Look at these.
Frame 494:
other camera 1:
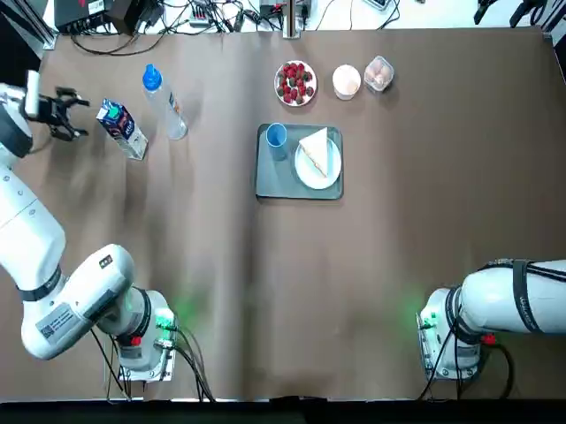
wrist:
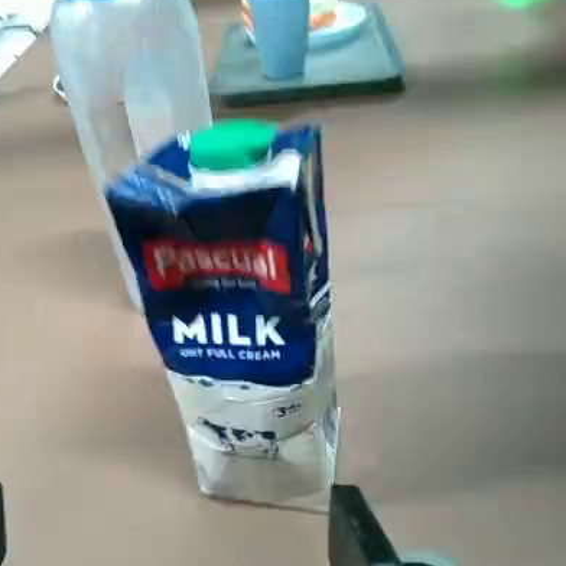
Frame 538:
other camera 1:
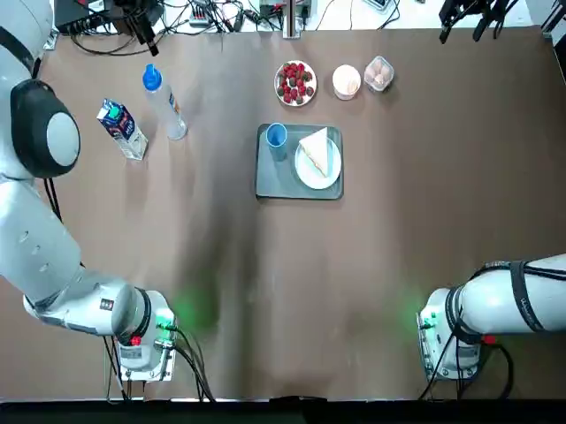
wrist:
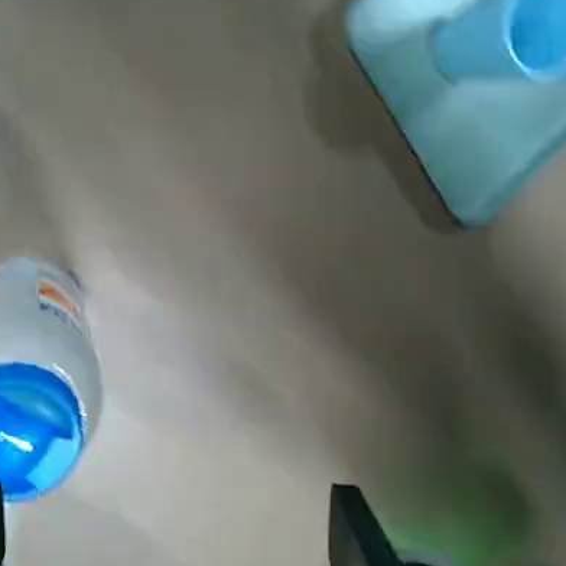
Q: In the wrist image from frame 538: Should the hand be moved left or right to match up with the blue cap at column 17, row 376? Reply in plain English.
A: Pretty sure it's left.
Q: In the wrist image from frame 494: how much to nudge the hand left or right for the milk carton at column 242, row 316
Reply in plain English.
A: For the milk carton at column 242, row 316: 2.3cm to the right.
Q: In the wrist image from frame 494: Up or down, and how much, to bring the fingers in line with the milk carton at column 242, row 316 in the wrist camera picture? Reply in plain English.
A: Offset is 4.0cm up.
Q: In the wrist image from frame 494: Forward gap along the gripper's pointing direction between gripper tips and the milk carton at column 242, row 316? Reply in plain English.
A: Something like 7.2cm.
